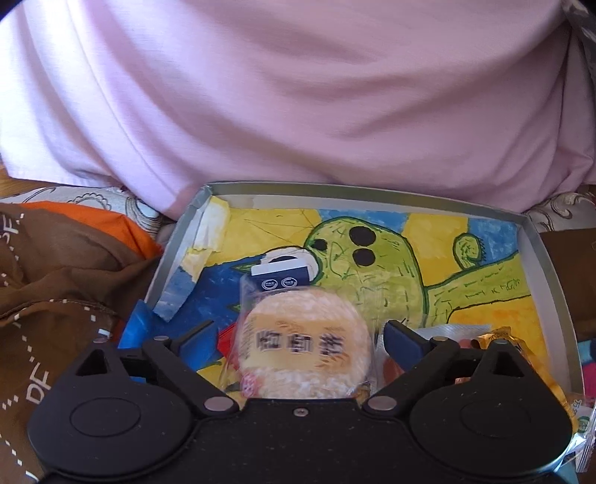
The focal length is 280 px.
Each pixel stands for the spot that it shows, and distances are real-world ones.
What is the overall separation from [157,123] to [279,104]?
11.9cm

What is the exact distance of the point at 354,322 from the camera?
139 mm

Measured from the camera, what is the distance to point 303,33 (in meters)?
0.18

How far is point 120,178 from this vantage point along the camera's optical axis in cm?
22.6

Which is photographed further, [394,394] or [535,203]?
[535,203]

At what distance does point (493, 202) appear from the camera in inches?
10.14

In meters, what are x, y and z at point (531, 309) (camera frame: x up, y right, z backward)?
(-0.050, 0.220, -0.194)

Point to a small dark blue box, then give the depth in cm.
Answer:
(281, 277), 21.9 cm

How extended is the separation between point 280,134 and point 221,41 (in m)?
0.11

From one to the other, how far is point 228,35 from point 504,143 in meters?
0.30

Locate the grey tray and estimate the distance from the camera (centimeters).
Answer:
(373, 192), 24.9 centimeters

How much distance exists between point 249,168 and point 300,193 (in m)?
0.05

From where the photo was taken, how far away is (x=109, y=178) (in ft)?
0.77

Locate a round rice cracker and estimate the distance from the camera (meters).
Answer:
[306, 346], 0.130 meters

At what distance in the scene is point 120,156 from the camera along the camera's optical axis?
0.22 meters

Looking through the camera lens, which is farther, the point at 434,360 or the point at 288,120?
the point at 288,120

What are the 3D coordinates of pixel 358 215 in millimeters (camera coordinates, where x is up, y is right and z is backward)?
(41, 56, -263)

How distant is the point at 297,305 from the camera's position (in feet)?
0.47

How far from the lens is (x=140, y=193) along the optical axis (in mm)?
240
